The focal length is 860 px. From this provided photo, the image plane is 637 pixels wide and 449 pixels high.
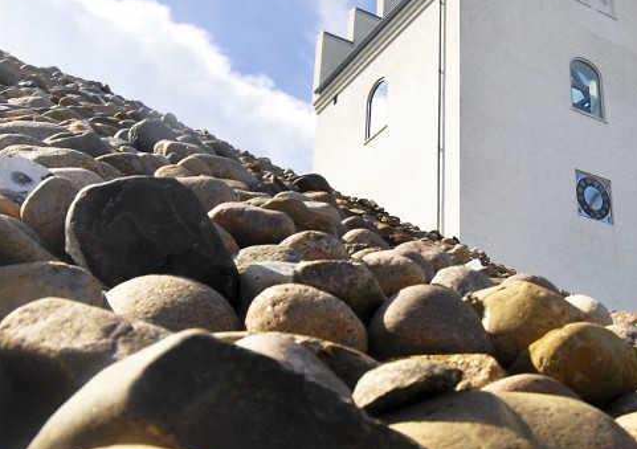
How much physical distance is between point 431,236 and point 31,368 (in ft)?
20.0

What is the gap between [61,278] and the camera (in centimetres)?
254

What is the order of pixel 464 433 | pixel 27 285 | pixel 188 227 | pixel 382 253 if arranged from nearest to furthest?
pixel 464 433, pixel 27 285, pixel 188 227, pixel 382 253

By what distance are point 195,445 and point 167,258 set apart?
150 cm

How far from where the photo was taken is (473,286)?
3.85 meters

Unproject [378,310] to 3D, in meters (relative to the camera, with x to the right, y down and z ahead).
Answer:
(0.22, 0.31, 3.09)

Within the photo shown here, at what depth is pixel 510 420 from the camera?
2.02 meters

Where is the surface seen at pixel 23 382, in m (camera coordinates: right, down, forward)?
(-0.65, 0.35, 1.98)

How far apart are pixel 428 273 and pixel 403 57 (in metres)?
11.5

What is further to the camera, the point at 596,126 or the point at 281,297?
the point at 596,126

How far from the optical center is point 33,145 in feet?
16.6

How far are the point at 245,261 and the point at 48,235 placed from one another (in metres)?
0.76

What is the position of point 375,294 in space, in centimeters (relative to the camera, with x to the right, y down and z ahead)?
(22, 26, 314)

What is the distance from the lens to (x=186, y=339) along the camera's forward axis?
159cm

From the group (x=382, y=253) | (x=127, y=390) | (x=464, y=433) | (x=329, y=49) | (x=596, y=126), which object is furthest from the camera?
(x=329, y=49)

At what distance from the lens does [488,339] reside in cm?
300

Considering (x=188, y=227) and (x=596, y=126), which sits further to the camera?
(x=596, y=126)

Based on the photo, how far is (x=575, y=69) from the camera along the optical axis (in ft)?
48.4

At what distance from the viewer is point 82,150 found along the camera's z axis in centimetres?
532

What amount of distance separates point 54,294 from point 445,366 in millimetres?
1130

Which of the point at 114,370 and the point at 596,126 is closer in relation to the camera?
the point at 114,370

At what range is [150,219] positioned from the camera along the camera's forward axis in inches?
117

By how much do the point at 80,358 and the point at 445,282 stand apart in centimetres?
221
